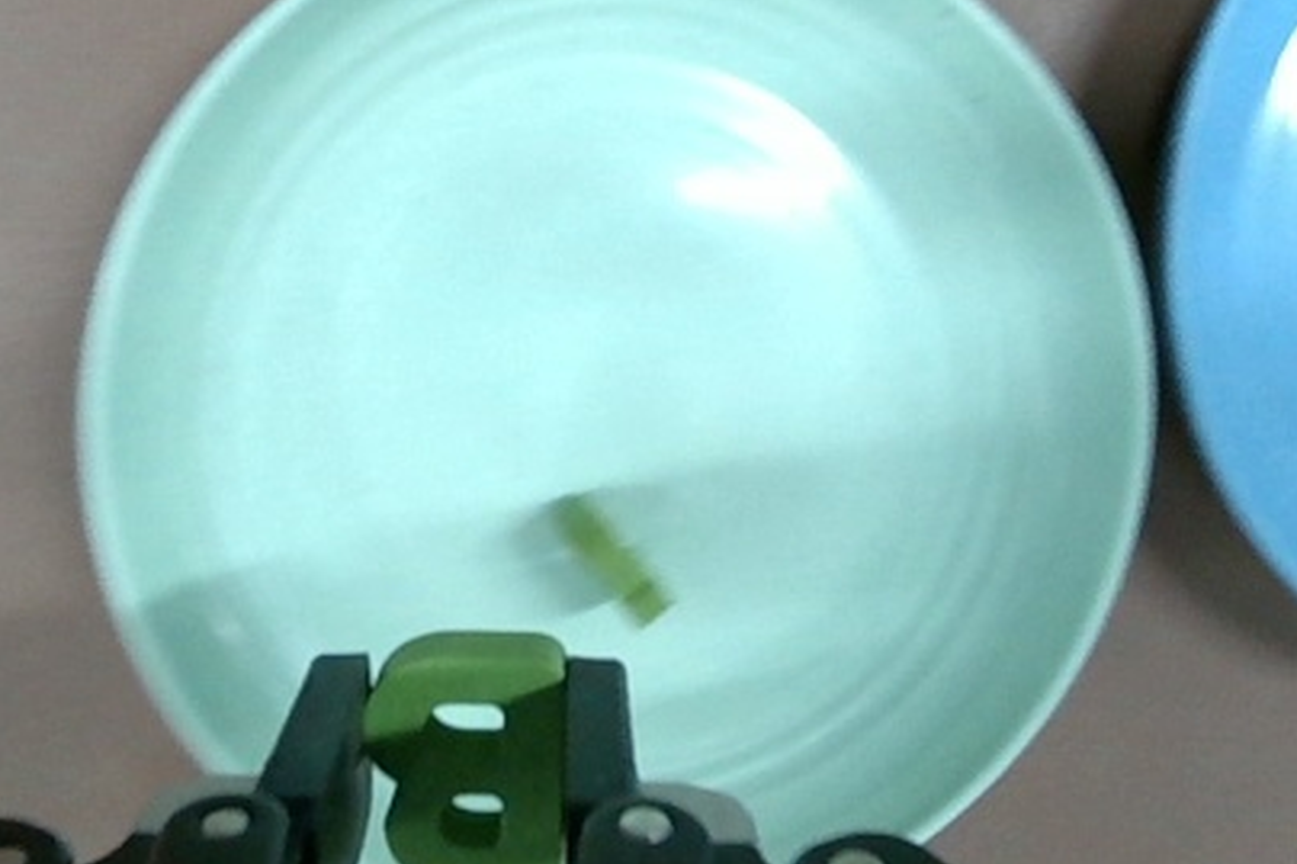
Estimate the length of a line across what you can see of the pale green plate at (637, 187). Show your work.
Physical size ≈ 20.2 cm
Opposite edges: (104, 266), (1150, 433)
Apparent size = √((1150 − 104)² + (433 − 266)²) = 1059 px
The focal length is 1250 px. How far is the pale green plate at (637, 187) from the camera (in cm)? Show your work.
Distance = focal length × physical size / apparent size = 1250 × 20.2 / 1059 = 23.8 cm
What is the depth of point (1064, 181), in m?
0.242
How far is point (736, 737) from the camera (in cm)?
25.6
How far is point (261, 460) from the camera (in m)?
0.239
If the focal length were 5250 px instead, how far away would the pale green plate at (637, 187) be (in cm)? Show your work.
Distance = focal length × physical size / apparent size = 5250 × 20.2 / 1059 = 100.1 cm
